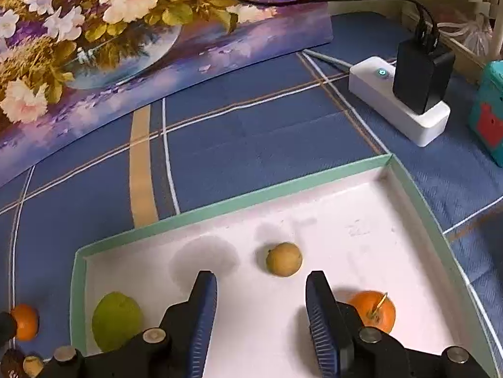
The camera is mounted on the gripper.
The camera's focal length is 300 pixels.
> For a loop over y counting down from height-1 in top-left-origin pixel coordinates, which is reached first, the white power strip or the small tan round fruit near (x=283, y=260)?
The small tan round fruit.
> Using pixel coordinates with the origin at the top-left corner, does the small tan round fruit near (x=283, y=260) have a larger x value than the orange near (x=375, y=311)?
No.
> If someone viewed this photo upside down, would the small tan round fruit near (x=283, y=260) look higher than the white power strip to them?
Yes.
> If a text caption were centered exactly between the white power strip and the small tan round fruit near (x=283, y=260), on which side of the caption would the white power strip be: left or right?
Right.
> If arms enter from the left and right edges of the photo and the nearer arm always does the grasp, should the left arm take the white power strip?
No.
